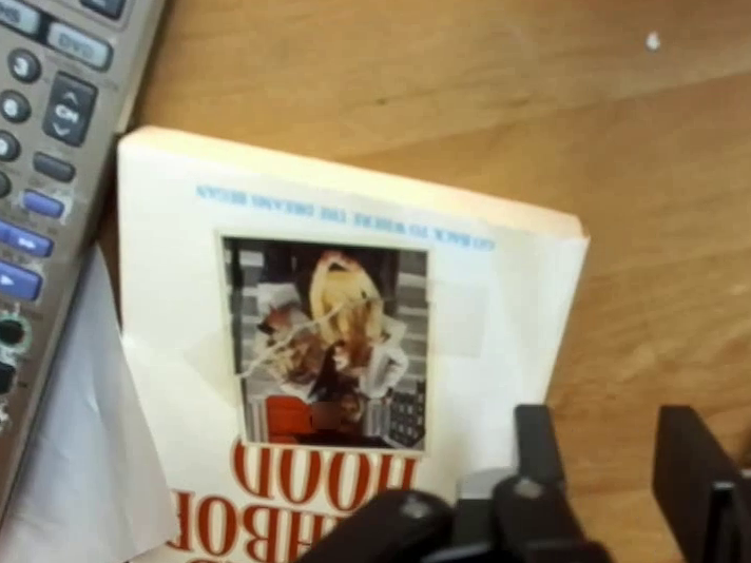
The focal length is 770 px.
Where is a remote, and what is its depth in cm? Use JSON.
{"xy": [5, 76], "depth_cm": 16.1}
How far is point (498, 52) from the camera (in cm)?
17.1
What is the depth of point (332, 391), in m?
0.195
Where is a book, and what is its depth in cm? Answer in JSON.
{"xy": [348, 295], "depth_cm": 18.2}
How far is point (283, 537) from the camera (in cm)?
22.0
